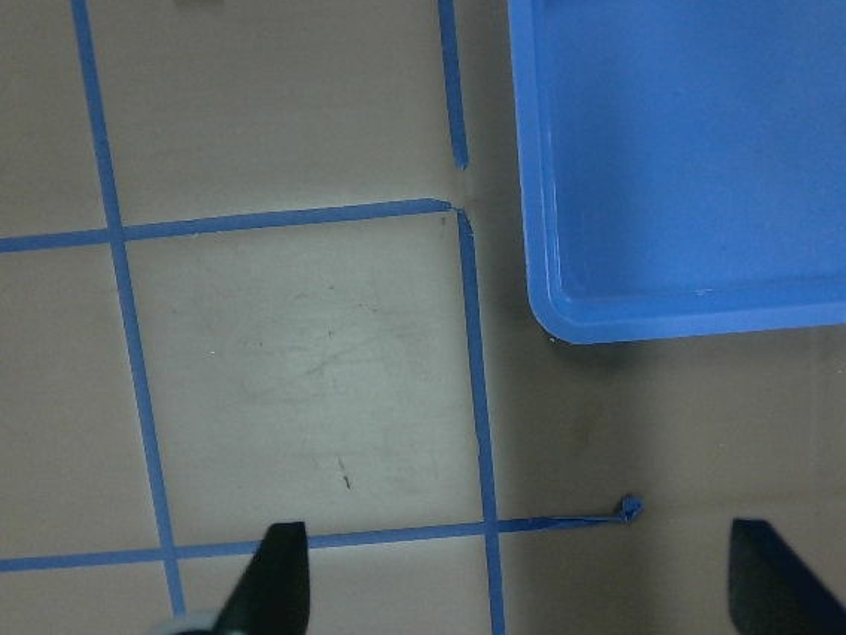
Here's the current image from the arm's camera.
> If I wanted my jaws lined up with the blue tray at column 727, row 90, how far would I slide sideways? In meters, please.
Approximately 0.161 m right.
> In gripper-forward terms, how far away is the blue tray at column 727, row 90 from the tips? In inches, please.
12.5 in ahead.
